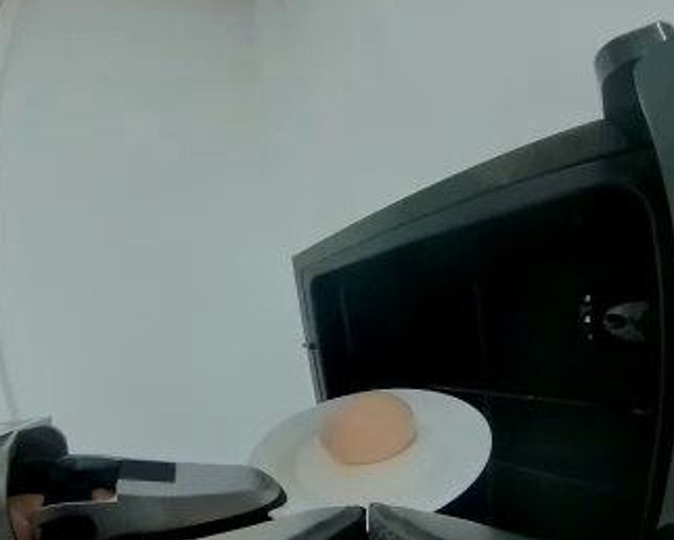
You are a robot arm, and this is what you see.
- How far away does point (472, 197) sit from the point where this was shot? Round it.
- Roughly 19 cm from the viewpoint.
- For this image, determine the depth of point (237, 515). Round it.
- That's 8 cm.
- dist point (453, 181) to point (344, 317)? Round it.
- I'd say 23 cm.
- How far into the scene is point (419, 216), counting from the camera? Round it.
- About 23 cm.
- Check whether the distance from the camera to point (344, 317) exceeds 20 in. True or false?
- False.
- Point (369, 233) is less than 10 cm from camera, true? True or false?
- False.
